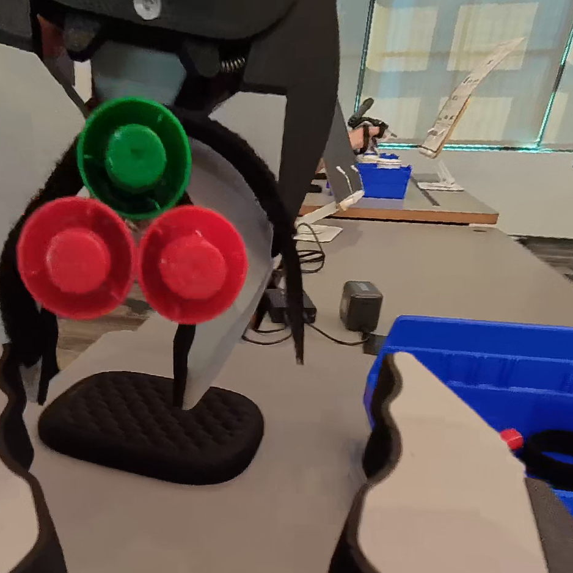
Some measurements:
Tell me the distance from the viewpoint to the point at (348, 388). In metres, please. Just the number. 0.510
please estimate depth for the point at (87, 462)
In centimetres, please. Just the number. 34.1
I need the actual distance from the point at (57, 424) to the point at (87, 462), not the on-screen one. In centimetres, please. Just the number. 4.2
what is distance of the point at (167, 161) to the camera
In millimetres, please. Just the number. 88
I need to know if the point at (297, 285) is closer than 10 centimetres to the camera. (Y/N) N.
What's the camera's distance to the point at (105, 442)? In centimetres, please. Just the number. 34.1
